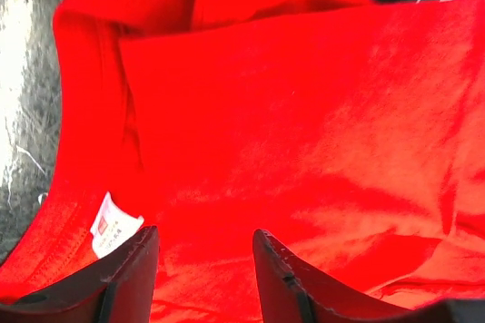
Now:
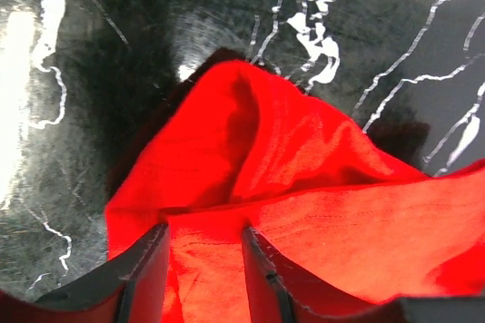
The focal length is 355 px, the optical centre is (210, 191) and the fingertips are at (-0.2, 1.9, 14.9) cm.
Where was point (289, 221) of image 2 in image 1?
[256, 57]
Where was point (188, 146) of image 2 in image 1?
out of view
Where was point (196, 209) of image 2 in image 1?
[154, 34]
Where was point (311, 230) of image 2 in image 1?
[280, 71]
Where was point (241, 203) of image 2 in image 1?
[204, 30]
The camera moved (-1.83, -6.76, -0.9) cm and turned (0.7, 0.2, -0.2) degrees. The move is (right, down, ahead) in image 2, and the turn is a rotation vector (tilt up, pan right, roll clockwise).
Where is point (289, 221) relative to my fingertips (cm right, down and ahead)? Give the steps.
In image 1: (256, 57)
Lens distortion: small
Corrected for the turn = (256, 57) rotated by (-0.7, -0.2, 0.2) degrees = (255, 62)
Parallax in y = 62 - 221 = -159 px
Pixels from centre = 62 - 191 = -129 px
Depth = (focal length · move down - pixels from centre · move ahead) / parallax = (355 · (-6.76) - (-129) · (-0.9)) / (-159) = (-2399.8 - 116.1) / (-159) = -2515.9 / (-159) = 15.8 cm
Right of the camera = (x - centre x) · depth / focal length = (289 - 210) · 15.8 / 355 = 3.5 cm
Down from the camera = (y - centre y) · depth / focal length = (221 - 191) · 15.8 / 355 = 1.3 cm
Offset = (right, down, depth) - fingertips = (3.5, 1.3, 15.8) - (-0.2, 1.9, 14.9) = (3.7, -0.6, 0.9) cm
Is that point where the fingertips would close? maybe
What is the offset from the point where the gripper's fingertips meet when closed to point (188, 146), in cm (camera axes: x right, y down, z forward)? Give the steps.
In image 1: out of view, so can't triangulate
Depth by eye ≈ 13.0 cm
Right of the camera = (x - centre x) · depth / focal length = (188 - 210) · 13.0 / 355 = -0.8 cm
Down from the camera = (y - centre y) · depth / focal length = (146 - 191) · 13.0 / 355 = -1.6 cm
Offset = (right, down, depth) - fingertips = (-0.8, -1.6, 13.0) - (-0.2, 1.9, 14.9) = (-0.6, -3.5, -1.9) cm
Is that point where the fingertips would close? no
